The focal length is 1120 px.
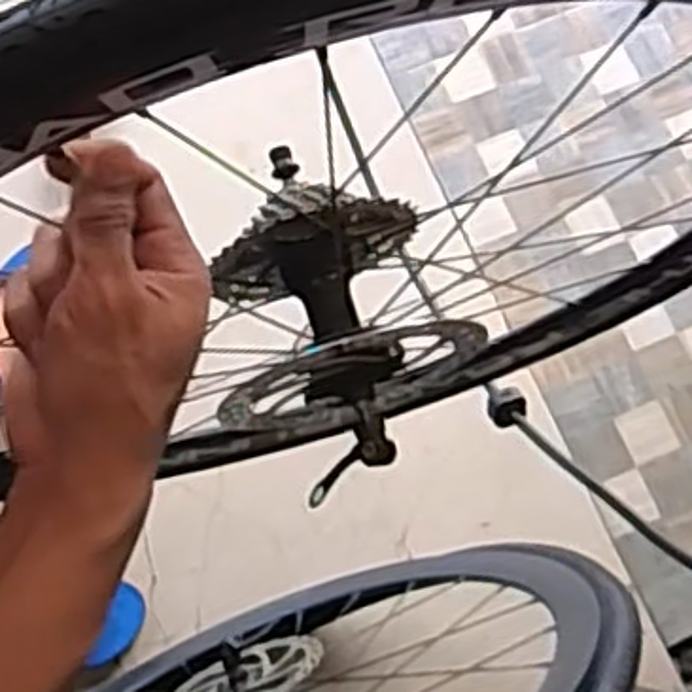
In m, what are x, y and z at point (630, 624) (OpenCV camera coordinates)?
(0.223, 0.217, 0.939)

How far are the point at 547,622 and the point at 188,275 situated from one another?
2.267 feet

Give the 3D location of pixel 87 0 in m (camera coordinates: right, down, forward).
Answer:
(-0.078, -0.105, 0.327)

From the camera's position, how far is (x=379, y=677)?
1.026 meters

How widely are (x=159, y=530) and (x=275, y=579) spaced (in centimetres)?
15.5

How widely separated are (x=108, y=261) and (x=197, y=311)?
43 mm

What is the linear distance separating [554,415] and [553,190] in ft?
1.031

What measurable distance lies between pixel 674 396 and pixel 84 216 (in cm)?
119.7

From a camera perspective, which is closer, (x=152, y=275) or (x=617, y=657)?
(x=152, y=275)

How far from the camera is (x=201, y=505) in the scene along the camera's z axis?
137.8cm

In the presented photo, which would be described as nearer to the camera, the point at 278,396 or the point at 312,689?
the point at 278,396

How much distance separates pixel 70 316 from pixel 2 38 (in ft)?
0.385

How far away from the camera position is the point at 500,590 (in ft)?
3.709

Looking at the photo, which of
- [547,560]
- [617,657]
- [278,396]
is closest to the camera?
[278,396]

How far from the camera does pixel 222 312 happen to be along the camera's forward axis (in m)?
0.675

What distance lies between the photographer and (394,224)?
0.646 m

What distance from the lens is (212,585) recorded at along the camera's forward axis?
1.376m

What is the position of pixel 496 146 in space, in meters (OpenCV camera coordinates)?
(0.202, -0.273, 1.521)

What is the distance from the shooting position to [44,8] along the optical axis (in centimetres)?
33.1

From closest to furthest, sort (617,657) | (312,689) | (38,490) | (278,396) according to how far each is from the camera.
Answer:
(38,490)
(278,396)
(617,657)
(312,689)

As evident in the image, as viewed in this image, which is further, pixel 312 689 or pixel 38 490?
pixel 312 689

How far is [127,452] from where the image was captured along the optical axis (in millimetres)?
418

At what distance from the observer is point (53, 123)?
37.4 centimetres
